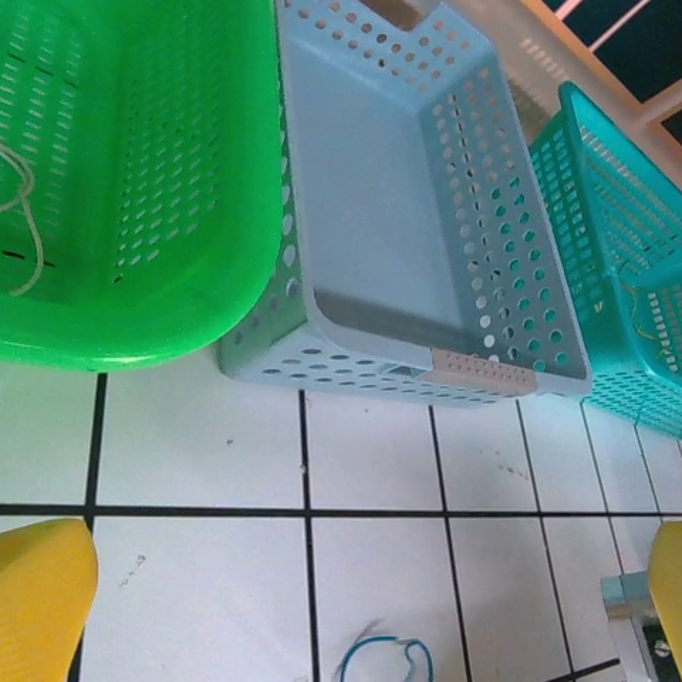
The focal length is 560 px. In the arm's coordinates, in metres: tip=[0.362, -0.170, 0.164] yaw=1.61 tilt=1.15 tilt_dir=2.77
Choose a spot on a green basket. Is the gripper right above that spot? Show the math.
Green basket: at (139, 105)
Going straight down, the gripper lands at: (73, 609)
Offset right in the image: about -0.033 m (as if seen from straight overhead; perspective puts the point's pixel right of the landing spot)
Offset up in the image: about 0.206 m
Image right, in the arm's axes = (cos(yaw), sin(yaw)) = (cos(1.61), sin(1.61)) = (-0.039, 0.999)
Image up, in the arm's axes = (-sin(yaw), cos(yaw)) = (-0.999, -0.039)
Move = offset right * image right + offset up * image up = -0.033 * (-0.039, 0.999) + 0.206 * (-0.999, -0.039) = (-0.205, -0.041) m
New position = tip + move = (0.362, -0.170) + (-0.205, -0.041) = (0.157, -0.211) m
Length of the move = sqrt((-0.205)^2 + (-0.041)^2) = 0.209 m
Lined up (within 0.02 m)? 0.209 >= 0.02, so no
